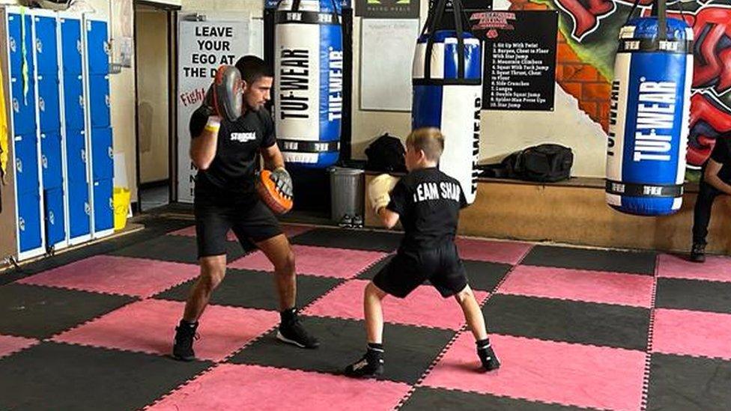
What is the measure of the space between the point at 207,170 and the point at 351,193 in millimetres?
3916

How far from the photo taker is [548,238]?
729 centimetres

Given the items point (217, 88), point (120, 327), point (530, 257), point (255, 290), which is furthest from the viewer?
point (530, 257)

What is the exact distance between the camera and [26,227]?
604cm

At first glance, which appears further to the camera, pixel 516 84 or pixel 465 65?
pixel 516 84

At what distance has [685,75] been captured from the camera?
16.2 feet

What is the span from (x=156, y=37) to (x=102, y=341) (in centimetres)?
605

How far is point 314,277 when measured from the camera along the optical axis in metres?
5.88

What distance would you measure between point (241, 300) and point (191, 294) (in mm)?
1256

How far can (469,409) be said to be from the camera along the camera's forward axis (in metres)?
3.54

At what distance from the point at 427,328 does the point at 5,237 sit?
3199 millimetres

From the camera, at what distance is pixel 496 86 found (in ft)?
25.1

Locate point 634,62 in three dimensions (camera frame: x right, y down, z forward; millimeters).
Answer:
(1639, -871, 4984)

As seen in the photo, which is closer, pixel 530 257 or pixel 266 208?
pixel 266 208

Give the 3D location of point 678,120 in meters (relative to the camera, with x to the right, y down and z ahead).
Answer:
(1.93, -0.53, 5.04)

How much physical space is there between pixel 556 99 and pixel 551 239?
130 centimetres

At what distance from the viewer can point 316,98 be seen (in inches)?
219

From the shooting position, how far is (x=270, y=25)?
326 inches

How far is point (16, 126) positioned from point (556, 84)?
4.59m

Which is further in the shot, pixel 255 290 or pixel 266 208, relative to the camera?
pixel 255 290

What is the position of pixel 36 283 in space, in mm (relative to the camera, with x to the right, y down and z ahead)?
(-2236, 529, 5562)

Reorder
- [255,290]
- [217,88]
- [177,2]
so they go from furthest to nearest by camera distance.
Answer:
[177,2] → [255,290] → [217,88]

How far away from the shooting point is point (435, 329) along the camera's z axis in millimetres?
4695
